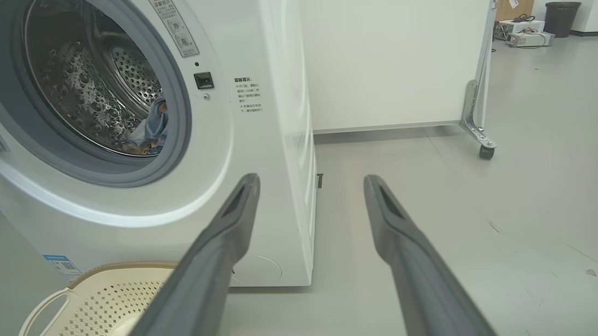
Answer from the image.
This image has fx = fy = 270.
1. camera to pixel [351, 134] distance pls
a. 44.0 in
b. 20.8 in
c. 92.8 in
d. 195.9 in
a. 44.0 in
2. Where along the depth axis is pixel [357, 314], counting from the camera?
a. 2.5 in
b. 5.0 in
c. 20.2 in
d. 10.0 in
c. 20.2 in
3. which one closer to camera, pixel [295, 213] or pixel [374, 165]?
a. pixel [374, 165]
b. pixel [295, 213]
b. pixel [295, 213]
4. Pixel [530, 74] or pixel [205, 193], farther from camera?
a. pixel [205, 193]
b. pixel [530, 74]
b. pixel [530, 74]
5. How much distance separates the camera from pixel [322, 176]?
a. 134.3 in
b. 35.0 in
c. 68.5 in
b. 35.0 in
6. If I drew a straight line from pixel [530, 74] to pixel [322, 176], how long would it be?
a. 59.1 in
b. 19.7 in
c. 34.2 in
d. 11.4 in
a. 59.1 in
